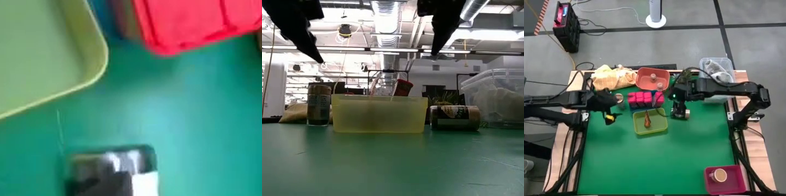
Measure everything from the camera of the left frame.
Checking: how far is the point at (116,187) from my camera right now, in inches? 3.7 inches
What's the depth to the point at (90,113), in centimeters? 30.1 centimeters
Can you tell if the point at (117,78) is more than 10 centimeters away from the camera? yes
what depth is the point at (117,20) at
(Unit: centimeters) 23.4 centimeters
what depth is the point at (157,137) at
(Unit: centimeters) 30.6 centimeters
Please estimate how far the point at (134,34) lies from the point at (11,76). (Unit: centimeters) 12.4 centimeters
